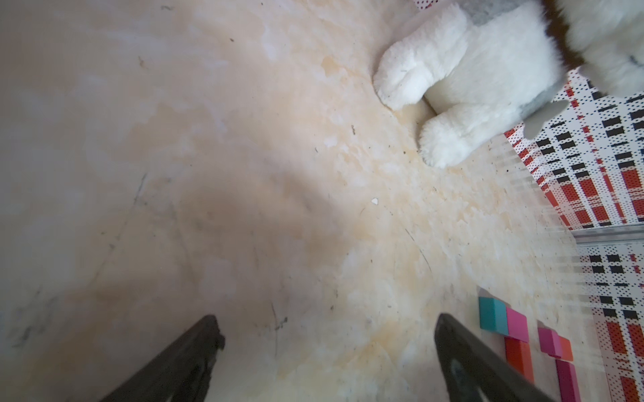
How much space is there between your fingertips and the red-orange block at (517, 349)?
Estimated at 286 mm.
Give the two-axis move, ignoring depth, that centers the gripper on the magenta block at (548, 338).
318 mm to the right and 223 mm down to line up with the magenta block at (548, 338).
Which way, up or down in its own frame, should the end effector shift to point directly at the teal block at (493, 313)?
To aim directly at the teal block at (493, 313), the end effector must shift, in its own frame, down.
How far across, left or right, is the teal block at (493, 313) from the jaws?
Just about 174 mm to the right.
